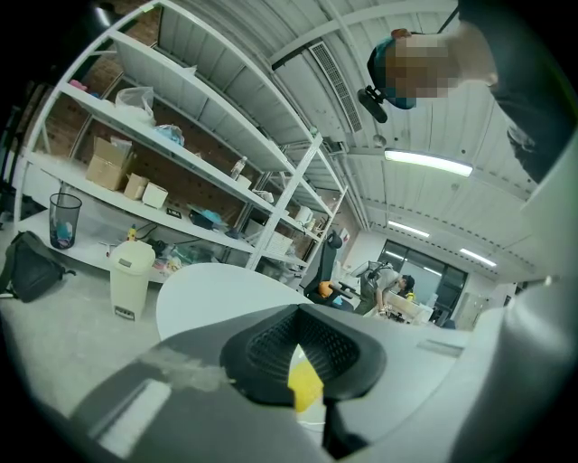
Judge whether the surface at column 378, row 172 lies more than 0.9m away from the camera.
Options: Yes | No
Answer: Yes
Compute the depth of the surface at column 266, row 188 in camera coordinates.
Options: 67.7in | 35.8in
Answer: 67.7in
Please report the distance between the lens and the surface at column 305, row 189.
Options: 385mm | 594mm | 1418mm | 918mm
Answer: 1418mm
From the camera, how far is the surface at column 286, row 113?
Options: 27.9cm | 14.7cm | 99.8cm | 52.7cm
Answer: 99.8cm
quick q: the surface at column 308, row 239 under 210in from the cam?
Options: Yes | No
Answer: Yes
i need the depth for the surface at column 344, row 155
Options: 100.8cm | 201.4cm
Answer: 201.4cm
